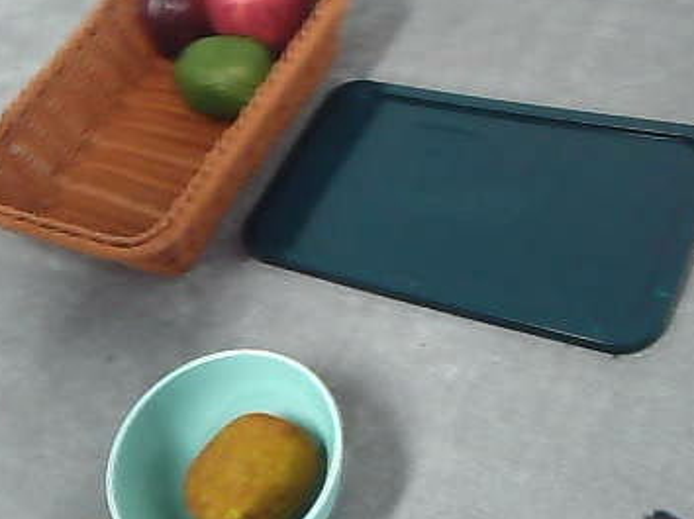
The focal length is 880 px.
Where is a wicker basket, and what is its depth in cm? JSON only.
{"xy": [97, 165], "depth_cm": 64.6}
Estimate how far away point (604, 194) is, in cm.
52.3
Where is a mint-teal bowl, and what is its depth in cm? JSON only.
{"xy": [206, 392], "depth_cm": 48.4}
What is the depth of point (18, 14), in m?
0.803
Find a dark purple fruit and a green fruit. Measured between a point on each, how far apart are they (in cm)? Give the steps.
Dark purple fruit: pixel (171, 0), depth ~ 63.1 cm
Green fruit: pixel (218, 69), depth ~ 59.1 cm
Difference in the image plane ~ 7.1 cm
Depth difference = 63.1 - 59.1 = 4.0 cm
Straight-line distance = sqrt(difference in the image plane**2 + depth difference**2) = sqrt(7.1**2 + 4.0**2) = 8.1 cm
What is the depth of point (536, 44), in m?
0.612
